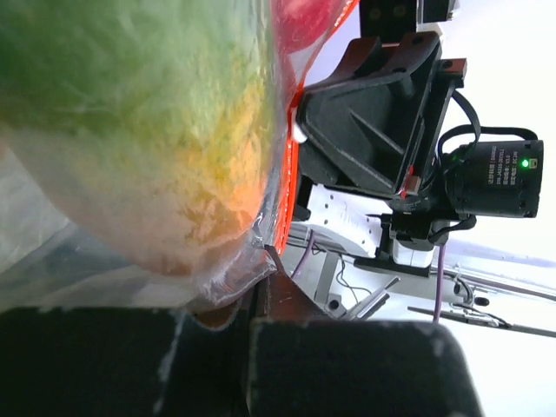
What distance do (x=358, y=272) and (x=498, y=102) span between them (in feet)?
1.485

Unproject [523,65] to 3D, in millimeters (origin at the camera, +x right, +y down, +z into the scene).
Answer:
(423, -249, 576)

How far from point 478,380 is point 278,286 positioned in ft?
3.296

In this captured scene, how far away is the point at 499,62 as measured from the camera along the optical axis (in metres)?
0.578

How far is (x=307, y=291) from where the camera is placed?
863mm

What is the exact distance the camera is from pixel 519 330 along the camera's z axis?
2.439 ft

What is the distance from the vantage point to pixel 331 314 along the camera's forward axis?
82.7 centimetres

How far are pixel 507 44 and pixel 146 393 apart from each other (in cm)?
72.7

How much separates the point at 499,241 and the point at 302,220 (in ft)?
2.103

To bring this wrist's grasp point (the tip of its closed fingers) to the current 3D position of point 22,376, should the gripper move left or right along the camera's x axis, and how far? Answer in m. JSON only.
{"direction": "left", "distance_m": 0.017}

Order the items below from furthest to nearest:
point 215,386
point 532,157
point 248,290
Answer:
1. point 532,157
2. point 248,290
3. point 215,386

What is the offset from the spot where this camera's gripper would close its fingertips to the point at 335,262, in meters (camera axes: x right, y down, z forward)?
(0.148, 0.107, 0.668)

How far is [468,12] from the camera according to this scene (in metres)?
0.547

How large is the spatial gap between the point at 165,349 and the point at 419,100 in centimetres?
20.2

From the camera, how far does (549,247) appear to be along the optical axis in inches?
31.42

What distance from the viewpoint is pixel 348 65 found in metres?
0.206

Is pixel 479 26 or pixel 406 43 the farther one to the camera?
pixel 479 26

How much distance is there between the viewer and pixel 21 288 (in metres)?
0.192

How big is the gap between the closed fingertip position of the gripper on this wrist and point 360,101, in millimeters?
88

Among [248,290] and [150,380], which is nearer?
[150,380]

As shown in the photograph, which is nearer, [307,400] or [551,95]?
[307,400]

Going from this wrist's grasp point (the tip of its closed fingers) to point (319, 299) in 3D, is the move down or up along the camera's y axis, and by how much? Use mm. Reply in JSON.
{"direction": "down", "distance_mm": 210}

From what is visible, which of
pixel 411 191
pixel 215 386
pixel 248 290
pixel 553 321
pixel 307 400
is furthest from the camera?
pixel 553 321

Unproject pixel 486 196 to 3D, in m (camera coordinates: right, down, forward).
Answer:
(0.152, -0.010, 0.244)

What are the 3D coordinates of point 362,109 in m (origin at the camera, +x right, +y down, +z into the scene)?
(0.044, -0.051, 0.172)

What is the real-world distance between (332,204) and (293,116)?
0.312m

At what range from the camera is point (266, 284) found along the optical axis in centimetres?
9.6
